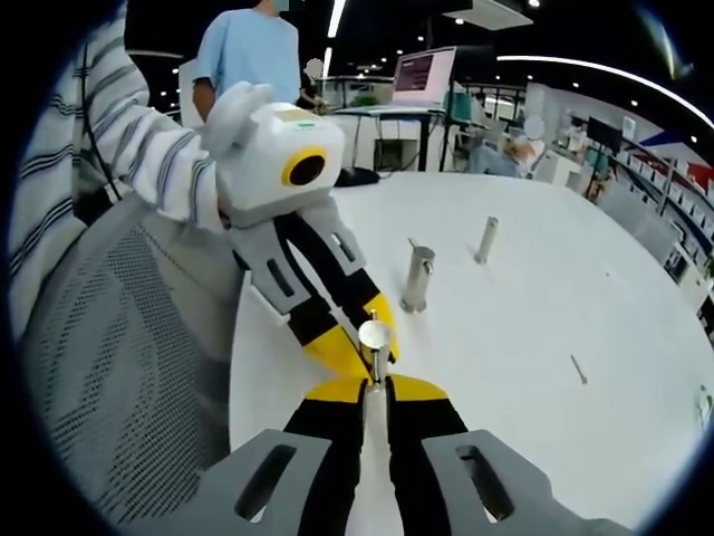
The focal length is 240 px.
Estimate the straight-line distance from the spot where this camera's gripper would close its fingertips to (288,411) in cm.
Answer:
8.0

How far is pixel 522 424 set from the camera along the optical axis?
0.13 metres

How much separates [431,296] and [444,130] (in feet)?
6.62

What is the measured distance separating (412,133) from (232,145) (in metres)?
2.08

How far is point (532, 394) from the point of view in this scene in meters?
0.15

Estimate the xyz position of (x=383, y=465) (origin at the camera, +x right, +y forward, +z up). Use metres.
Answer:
(0.009, 0.119, -0.129)

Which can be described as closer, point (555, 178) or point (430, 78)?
point (430, 78)

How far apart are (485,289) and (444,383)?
13.0cm

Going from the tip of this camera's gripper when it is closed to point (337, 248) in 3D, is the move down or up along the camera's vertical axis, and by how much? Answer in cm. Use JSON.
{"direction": "up", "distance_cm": 7.8}

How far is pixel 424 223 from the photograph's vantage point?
0.36m

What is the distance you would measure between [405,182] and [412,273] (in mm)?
376

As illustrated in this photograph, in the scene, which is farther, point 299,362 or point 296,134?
point 299,362

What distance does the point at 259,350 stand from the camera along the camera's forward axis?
0.612 ft

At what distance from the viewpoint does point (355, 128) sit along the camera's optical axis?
68.50 inches

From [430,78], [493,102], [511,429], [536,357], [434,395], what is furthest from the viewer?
[493,102]

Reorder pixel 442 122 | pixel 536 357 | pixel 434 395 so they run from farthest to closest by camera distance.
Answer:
pixel 442 122 → pixel 536 357 → pixel 434 395

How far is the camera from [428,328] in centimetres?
21.0

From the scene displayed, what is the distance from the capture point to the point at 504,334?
0.20 m

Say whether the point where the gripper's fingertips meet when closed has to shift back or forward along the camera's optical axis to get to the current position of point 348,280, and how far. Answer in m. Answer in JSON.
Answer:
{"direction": "forward", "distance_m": 0.031}

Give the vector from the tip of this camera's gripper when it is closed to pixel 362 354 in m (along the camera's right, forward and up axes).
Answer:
(-0.008, 0.012, 0.012)

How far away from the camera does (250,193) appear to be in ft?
0.36

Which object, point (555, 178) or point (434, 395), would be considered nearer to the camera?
point (434, 395)

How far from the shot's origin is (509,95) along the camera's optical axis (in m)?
3.54

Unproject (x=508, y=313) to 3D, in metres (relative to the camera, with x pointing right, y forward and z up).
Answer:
(0.150, 0.222, -0.044)

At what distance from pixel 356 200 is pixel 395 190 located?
99 mm

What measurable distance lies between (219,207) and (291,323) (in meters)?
0.09

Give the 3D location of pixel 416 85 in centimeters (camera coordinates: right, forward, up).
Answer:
(16.7, 62.8, 65.7)
